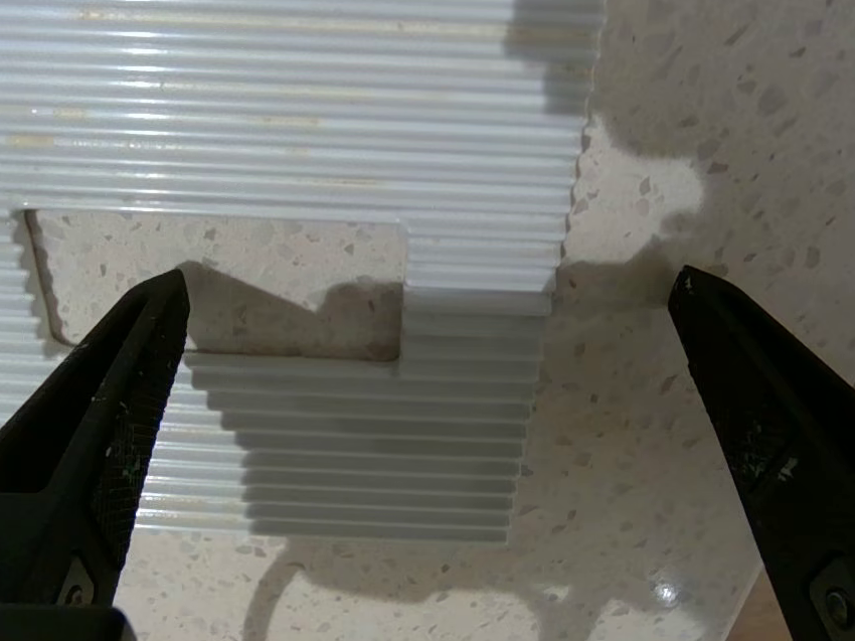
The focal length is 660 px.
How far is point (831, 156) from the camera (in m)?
0.112
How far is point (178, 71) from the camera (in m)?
0.108
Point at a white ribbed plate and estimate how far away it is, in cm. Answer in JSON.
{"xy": [315, 88], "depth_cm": 10.9}
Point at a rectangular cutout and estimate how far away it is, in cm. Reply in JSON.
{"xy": [292, 279], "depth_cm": 12.6}
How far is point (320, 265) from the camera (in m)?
0.124
